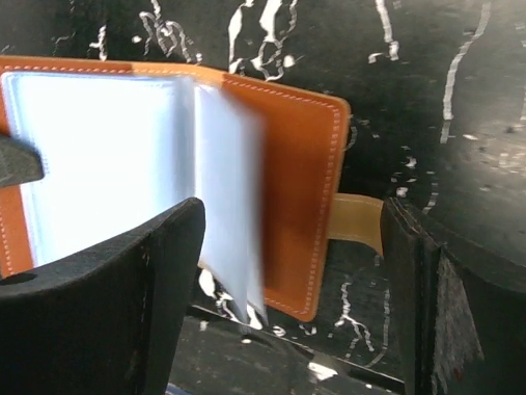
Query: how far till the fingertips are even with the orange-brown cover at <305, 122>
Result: 33 millimeters
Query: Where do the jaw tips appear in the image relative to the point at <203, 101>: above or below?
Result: below
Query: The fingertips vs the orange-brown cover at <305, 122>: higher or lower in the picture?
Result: lower
